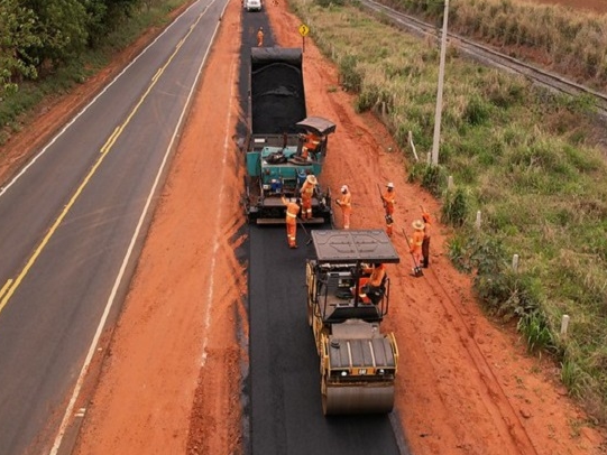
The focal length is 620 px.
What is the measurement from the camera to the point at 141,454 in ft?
35.0

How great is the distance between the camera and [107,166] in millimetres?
22691

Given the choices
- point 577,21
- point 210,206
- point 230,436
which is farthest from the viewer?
point 577,21

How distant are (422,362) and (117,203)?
11.5 m

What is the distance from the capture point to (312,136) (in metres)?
18.5

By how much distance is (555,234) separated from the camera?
1655cm

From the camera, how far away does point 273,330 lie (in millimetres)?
13522

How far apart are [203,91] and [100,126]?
21.8ft

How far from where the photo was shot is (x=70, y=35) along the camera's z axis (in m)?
31.3

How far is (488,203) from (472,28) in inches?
1358

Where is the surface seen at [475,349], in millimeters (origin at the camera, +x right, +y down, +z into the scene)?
(3562, 2515, 13113)

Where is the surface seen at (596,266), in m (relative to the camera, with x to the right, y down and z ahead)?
(6.99, 0.91, 15.02)

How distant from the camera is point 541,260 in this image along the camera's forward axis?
1547 centimetres

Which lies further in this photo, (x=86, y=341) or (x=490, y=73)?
(x=490, y=73)

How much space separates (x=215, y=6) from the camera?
64.6 metres

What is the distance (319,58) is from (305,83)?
680cm

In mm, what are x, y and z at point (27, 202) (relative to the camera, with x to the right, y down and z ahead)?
(-9020, -830, 20052)

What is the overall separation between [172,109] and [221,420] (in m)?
20.6

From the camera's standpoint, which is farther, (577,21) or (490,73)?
(577,21)

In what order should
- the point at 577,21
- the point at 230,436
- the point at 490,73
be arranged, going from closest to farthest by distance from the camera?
1. the point at 230,436
2. the point at 490,73
3. the point at 577,21

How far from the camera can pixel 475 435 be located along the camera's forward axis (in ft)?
35.8

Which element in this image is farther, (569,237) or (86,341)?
(569,237)

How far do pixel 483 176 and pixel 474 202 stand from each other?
7.40 feet
